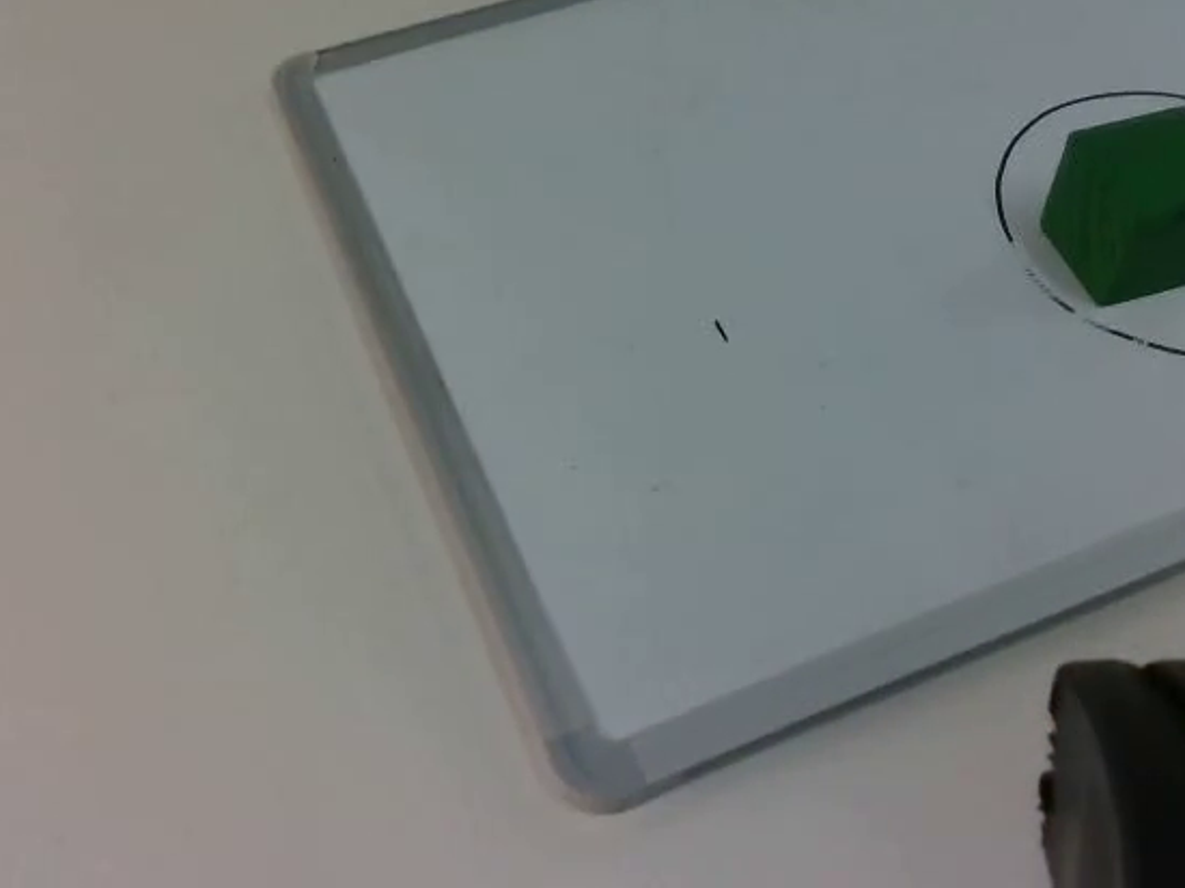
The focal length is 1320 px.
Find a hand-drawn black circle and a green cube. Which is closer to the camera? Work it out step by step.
Hand-drawn black circle: at (1108, 95), depth ≈ 58.8 cm
Green cube: at (1151, 199), depth ≈ 47.7 cm
Compare the depths: 47.7 < 58.8
Closer to the camera: green cube
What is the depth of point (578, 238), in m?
0.541
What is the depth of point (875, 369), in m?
0.492
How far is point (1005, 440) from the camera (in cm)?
46.9
